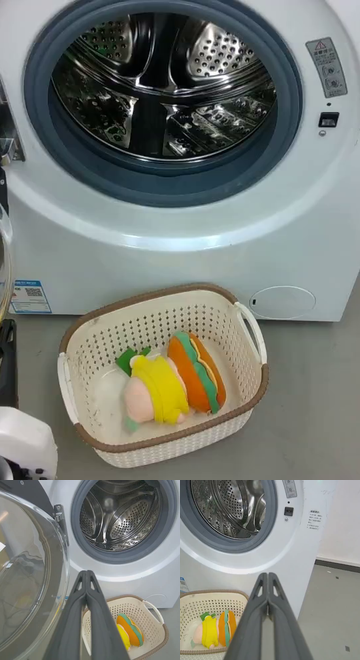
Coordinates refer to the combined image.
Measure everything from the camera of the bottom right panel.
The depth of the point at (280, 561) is 47.2 cm.
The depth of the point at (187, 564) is 59.3 cm.
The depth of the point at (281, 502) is 38.7 cm.
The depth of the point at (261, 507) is 76.3 cm.
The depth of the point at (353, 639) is 63.2 cm.
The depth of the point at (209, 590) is 59.2 cm.
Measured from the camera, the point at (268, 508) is 39.5 cm away.
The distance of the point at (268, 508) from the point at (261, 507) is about 40.2 cm.
